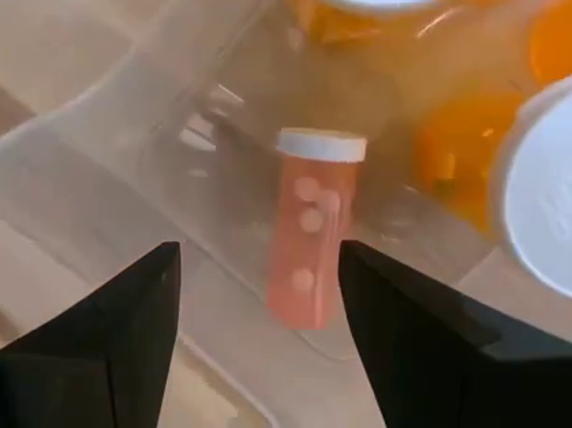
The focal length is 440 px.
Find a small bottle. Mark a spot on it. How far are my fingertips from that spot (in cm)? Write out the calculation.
Where the fingertips would meet: at (269, 256), depth ≈ 10.9 cm
Small bottle: at (322, 154), depth ≈ 13.4 cm
Forward = object depth - fingertip depth = 13.4 - 10.9 = 2.5 cm
Right of the fingertips ≈ 1.9 cm
Down from the fingertips ≈ -2.6 cm
Total distance = √(forward² + right² + down²) = √(2.5² + 1.9² + (-2.6)²) = 4.1 cm
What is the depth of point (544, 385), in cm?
4.7
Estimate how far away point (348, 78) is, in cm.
15.5
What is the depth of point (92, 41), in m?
0.16
